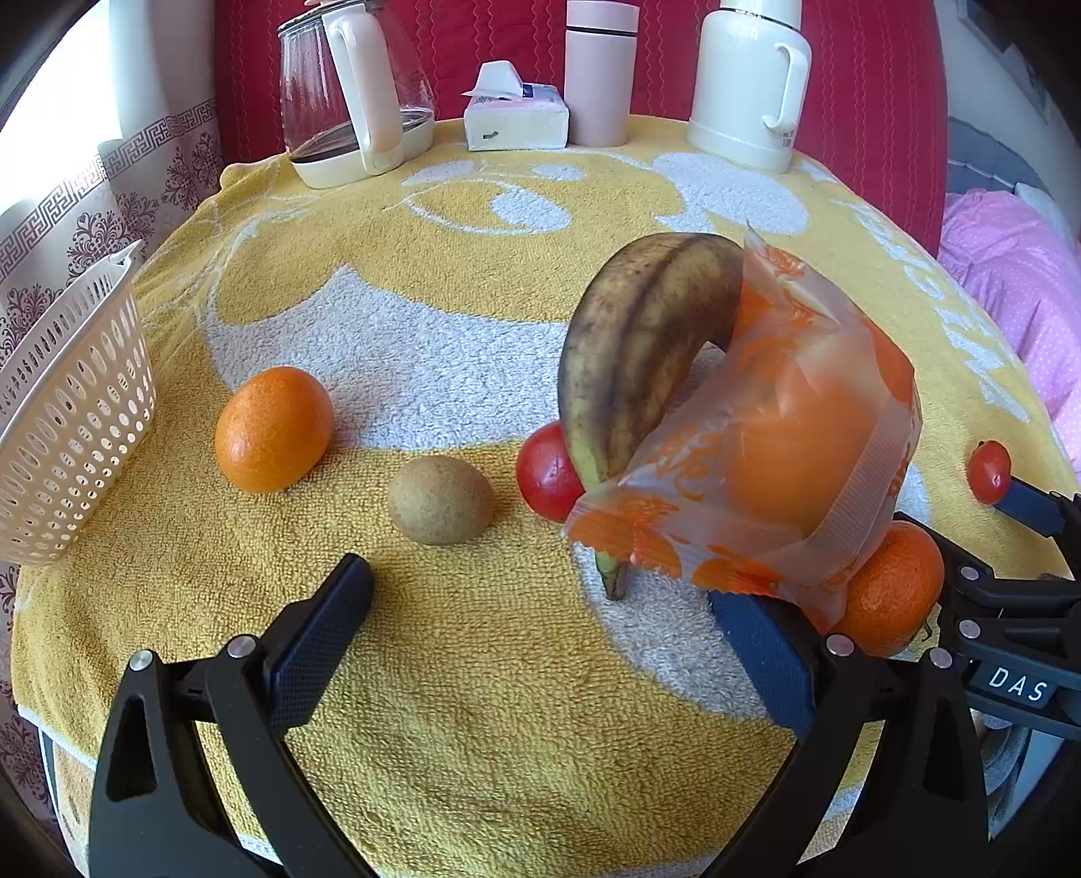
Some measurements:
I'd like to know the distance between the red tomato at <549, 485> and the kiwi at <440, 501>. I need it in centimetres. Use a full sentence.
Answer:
The vector from the red tomato at <549, 485> to the kiwi at <440, 501> has a length of 2.8 centimetres.
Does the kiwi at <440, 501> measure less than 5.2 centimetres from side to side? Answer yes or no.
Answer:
Yes
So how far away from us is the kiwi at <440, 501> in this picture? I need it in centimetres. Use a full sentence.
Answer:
In this image, the depth of the kiwi at <440, 501> is roughly 10.2 centimetres.
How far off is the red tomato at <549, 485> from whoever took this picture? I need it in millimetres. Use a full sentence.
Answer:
Measured from the camera, the red tomato at <549, 485> is 106 millimetres away.
